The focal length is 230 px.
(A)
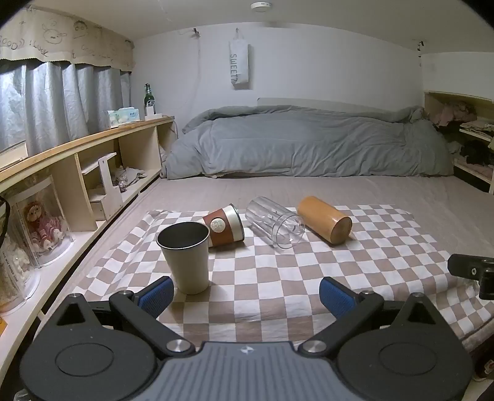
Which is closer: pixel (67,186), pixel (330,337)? pixel (330,337)
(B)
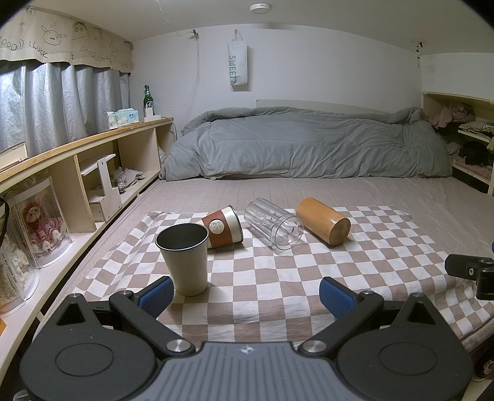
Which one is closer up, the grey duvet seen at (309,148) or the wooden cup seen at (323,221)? wooden cup
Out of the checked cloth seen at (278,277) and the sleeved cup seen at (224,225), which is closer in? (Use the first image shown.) checked cloth
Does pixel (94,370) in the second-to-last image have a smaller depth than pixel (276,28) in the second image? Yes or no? Yes
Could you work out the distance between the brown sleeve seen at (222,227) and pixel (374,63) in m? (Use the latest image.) 1.731
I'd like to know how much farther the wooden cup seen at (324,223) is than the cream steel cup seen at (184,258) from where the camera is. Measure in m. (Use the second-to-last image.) 0.148
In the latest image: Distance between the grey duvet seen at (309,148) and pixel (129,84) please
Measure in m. 1.316
